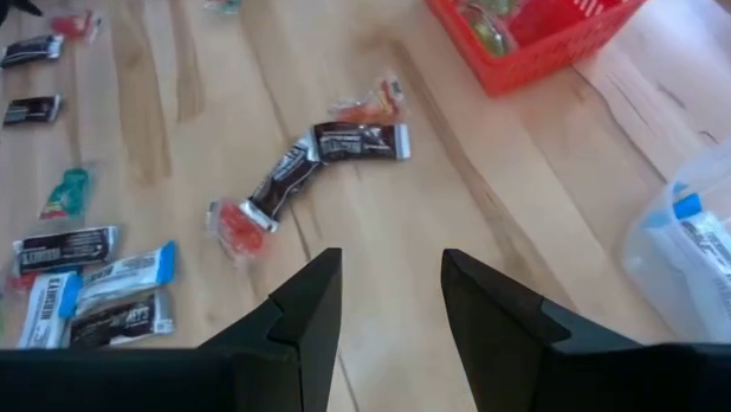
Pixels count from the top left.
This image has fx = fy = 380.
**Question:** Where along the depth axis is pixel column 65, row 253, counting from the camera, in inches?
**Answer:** About 11.6 in.

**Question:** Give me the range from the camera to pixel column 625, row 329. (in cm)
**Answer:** About 21.1 cm.

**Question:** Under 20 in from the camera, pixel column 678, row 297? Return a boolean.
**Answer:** True

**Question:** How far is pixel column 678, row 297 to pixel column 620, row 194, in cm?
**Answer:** About 6.6 cm.

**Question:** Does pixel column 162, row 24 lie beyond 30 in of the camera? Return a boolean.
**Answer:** False

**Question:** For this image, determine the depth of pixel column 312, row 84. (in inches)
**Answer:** About 12.5 in.

